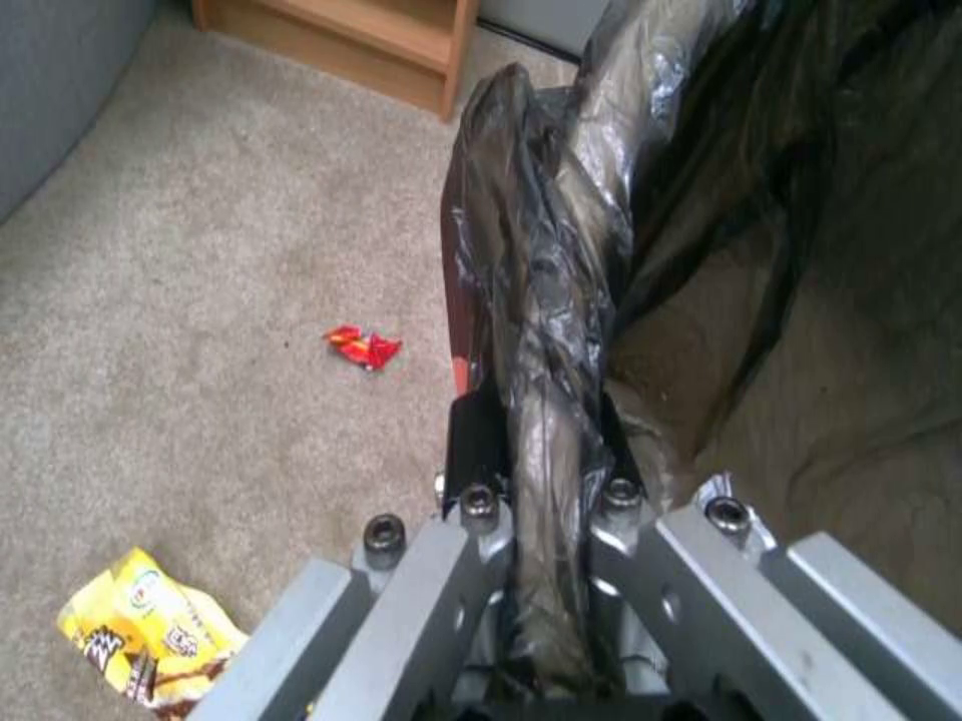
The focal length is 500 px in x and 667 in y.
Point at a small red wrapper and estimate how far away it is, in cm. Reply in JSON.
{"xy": [363, 345], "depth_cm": 51.7}
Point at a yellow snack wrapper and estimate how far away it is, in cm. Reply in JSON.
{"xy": [150, 631], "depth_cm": 33.7}
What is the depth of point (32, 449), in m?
0.384
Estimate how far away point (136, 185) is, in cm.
54.1
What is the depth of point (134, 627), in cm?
33.5
